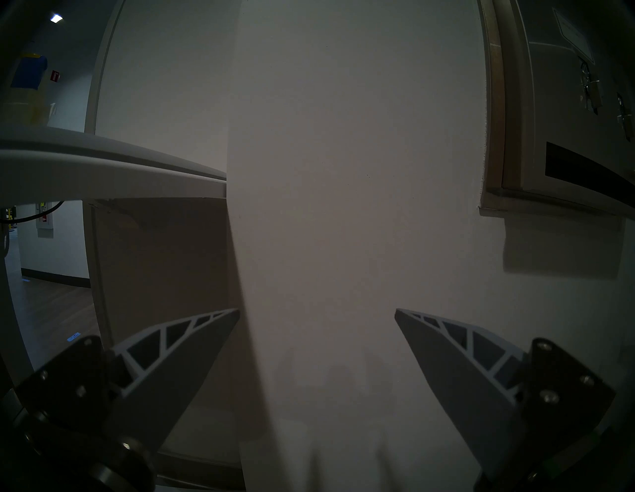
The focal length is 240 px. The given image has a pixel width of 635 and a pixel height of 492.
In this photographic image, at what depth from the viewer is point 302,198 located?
25.1 cm

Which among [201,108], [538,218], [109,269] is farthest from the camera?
[201,108]

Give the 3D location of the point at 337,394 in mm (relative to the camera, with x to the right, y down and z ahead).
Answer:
(27, 192, 299)

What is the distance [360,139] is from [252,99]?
117mm

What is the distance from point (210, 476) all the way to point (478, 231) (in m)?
1.06

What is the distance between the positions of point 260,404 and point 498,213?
1.255ft

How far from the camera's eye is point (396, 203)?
0.841 ft

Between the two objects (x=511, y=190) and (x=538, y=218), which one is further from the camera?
(x=538, y=218)

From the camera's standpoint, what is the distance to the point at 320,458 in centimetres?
32.3

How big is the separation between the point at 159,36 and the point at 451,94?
0.64 meters

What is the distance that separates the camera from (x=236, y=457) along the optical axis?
65.8 centimetres

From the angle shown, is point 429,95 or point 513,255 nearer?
point 429,95

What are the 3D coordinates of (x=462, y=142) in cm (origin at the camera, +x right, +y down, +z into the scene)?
(16.0, -11.5, 24.6)

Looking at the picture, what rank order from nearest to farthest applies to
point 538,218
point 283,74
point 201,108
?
point 283,74 → point 538,218 → point 201,108

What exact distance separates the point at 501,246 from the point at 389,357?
195 millimetres

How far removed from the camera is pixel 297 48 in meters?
0.22

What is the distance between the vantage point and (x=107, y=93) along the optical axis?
45.6cm

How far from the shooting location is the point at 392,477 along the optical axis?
0.34 metres

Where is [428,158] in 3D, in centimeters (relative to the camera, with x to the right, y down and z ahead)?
(12.0, -9.5, 24.9)

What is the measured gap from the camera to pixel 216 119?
0.48 meters

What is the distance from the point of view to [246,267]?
263 mm

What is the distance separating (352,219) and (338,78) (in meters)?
0.14

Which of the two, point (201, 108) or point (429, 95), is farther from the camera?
point (201, 108)
